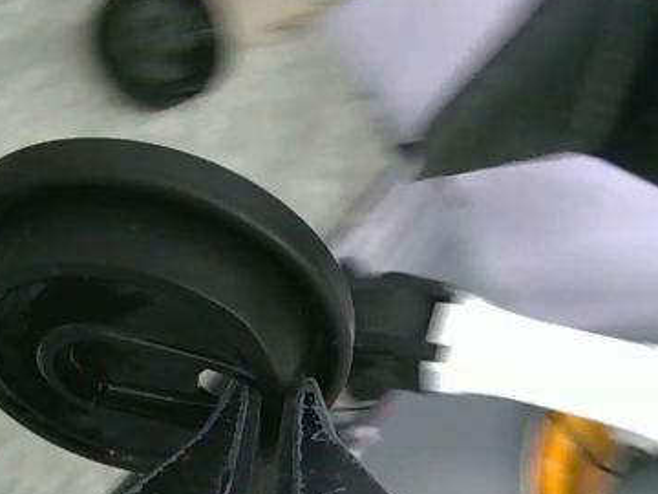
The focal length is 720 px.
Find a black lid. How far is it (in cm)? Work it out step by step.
Location: (158, 44)
Endpoints: (104, 67), (209, 14)
Size in pixels = √((209 − 104)² + (67 − 14)²) = 118 px
True size ≈ 8.4 cm
Distance from the camera = focal length × true size ÷ size in pixels = 720 × 8.4 ÷ 118 = 51.3 cm
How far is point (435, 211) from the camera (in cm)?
78.5
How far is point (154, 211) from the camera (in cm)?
12.6
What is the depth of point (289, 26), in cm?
59.9
